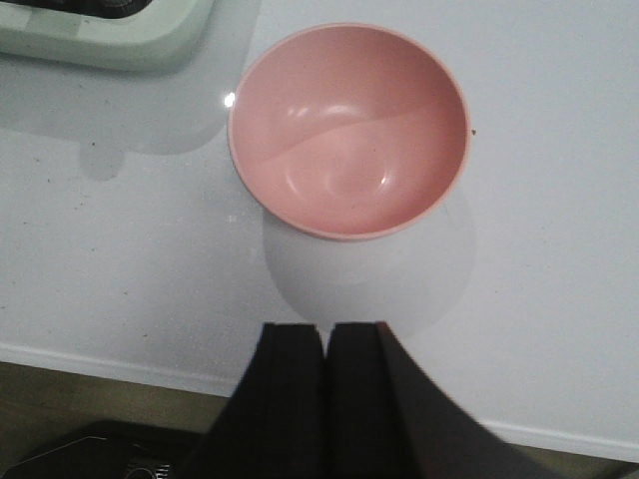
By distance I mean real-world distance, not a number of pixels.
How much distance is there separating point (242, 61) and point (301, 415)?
0.318 metres

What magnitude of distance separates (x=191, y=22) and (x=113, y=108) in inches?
3.39

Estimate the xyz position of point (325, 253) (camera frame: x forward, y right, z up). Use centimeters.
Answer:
(31.1, 0.6, -1.7)

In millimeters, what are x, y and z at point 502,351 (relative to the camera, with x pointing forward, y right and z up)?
(291, 110, -73)

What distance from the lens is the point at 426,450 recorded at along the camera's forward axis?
70 millimetres

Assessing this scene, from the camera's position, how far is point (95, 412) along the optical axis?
3.175 feet

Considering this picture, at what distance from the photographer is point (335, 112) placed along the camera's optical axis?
1.077 ft

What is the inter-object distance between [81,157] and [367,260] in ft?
0.664

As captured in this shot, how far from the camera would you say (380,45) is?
0.301m

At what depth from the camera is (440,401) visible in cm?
8.1

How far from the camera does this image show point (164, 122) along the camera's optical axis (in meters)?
0.340

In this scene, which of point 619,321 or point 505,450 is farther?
point 619,321

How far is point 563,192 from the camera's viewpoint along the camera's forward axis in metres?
0.324

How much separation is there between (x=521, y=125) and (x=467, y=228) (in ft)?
0.283

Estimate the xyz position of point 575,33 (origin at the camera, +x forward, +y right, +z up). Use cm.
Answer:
(36.5, 19.1, 14.3)

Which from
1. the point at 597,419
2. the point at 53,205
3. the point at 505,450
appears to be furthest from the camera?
the point at 53,205

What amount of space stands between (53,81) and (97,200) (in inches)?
3.91

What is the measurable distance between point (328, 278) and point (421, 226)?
69mm

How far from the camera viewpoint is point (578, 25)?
36.7cm

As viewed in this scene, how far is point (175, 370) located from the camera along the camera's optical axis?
11.33 inches

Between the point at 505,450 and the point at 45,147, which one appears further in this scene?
the point at 45,147

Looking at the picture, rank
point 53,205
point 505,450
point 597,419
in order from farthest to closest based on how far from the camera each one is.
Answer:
point 53,205, point 597,419, point 505,450
